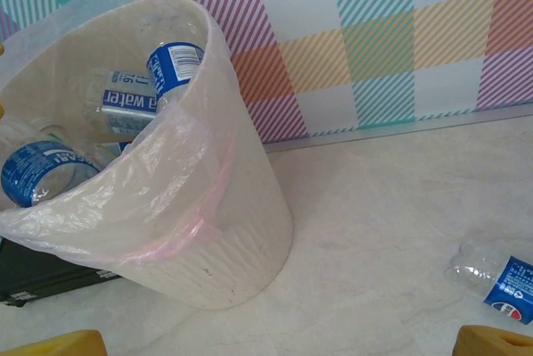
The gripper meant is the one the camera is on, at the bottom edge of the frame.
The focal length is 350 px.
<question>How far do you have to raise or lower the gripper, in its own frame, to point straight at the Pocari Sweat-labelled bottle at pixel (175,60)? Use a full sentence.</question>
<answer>In the gripper's own frame, the vertical correction needed to align with the Pocari Sweat-labelled bottle at pixel (175,60) is 6.0 cm up.</answer>
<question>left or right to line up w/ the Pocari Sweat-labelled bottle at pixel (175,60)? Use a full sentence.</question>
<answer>To line up with the Pocari Sweat-labelled bottle at pixel (175,60), the gripper must shift left.</answer>
